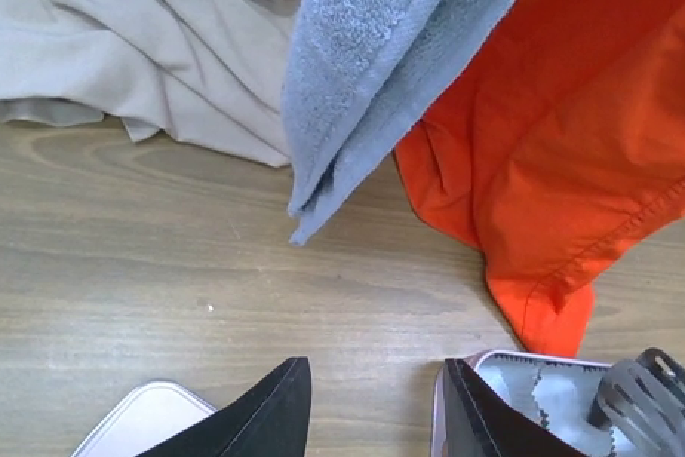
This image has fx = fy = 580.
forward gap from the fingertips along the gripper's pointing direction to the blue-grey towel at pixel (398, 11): 2.6 in
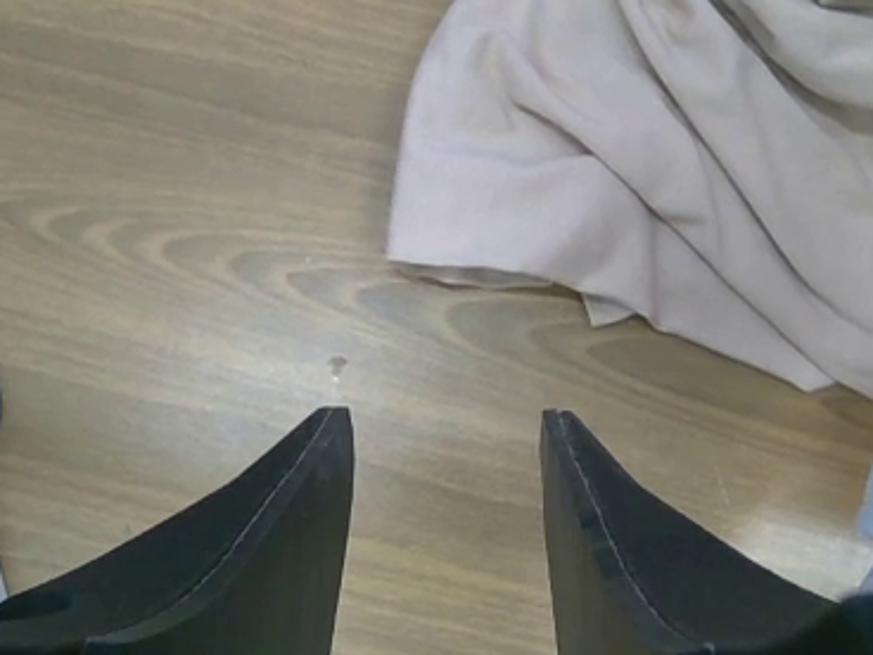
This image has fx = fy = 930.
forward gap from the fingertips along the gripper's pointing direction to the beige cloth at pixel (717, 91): 8.1 in
